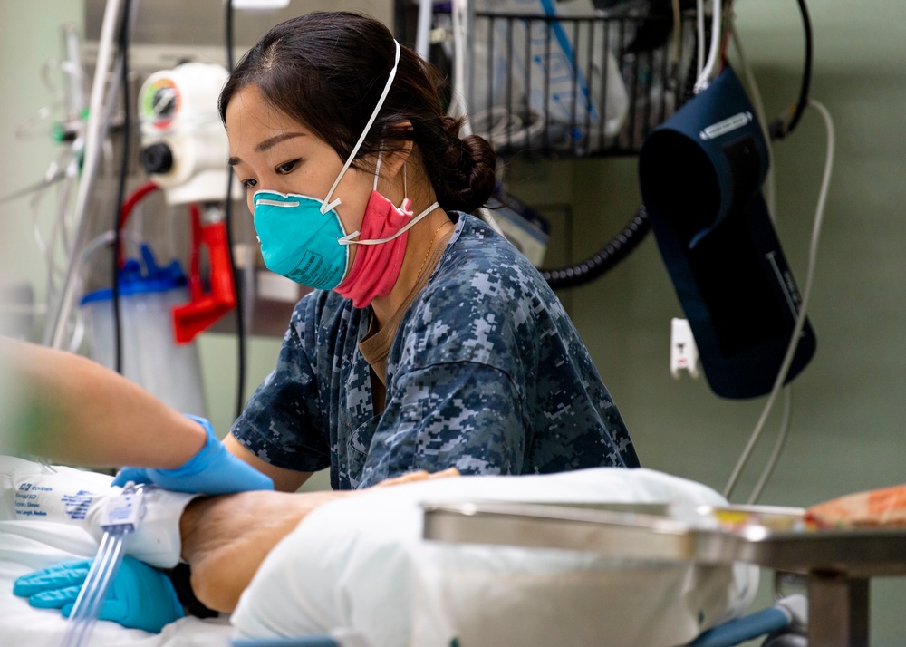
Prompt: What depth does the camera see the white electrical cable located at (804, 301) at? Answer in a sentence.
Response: The scene depth at the white electrical cable located at (804, 301) is 1.67 meters.

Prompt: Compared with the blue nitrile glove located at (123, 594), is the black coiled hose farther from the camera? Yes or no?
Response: Yes

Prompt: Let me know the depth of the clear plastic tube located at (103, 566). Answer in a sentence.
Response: The clear plastic tube located at (103, 566) has a depth from the camera of 1.07 meters.

